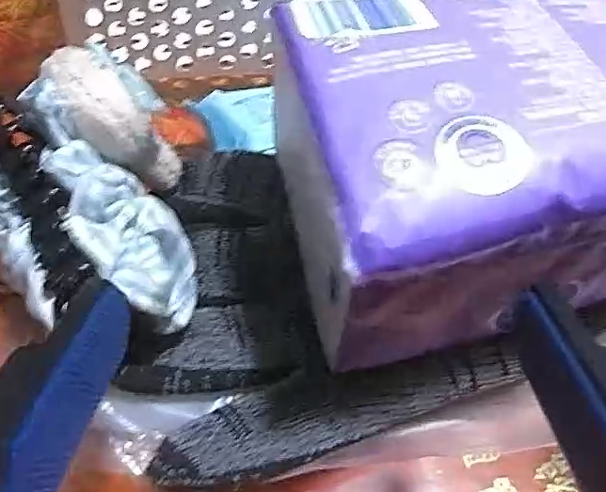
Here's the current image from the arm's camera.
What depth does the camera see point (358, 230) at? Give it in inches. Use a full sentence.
Point (358, 230) lies at roughly 4.4 inches from the camera.
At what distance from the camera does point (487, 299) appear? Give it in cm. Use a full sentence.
Looking through the camera, point (487, 299) is about 13.8 centimetres away.
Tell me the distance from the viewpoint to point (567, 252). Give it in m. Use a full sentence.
Along the camera's viewing axis, point (567, 252) is 0.131 metres out.
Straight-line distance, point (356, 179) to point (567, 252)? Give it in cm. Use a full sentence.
Taking depth into account, point (356, 179) and point (567, 252) are 5.8 centimetres apart.
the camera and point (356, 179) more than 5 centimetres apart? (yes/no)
yes
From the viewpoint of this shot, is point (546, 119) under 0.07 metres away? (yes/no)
no
